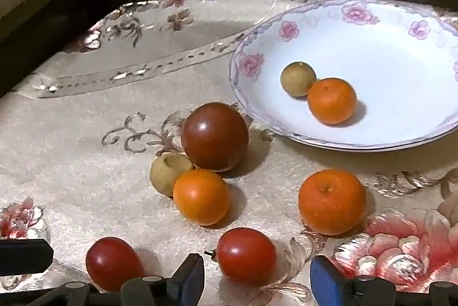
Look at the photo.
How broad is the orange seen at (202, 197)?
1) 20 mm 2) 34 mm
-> 2
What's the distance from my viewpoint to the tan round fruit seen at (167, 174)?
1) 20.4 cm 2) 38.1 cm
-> 1
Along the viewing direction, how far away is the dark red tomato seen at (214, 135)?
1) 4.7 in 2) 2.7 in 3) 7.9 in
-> 3
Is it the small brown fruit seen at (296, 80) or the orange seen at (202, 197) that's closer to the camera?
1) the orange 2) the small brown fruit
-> 1
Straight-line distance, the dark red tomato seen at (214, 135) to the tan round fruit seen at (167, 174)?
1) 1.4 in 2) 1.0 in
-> 1
